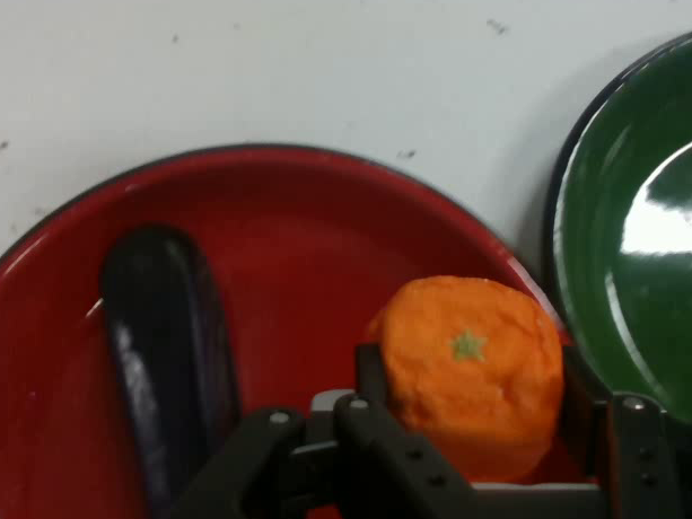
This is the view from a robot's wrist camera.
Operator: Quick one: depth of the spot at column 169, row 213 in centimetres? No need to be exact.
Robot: about 28 cm
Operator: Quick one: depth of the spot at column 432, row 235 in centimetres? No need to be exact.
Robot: about 27 cm
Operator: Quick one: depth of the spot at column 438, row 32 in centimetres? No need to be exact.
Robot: about 33 cm
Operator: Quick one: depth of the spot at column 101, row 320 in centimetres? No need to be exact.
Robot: about 28 cm
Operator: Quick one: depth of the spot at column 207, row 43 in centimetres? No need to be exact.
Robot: about 33 cm
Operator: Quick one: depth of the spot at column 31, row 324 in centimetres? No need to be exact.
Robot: about 26 cm
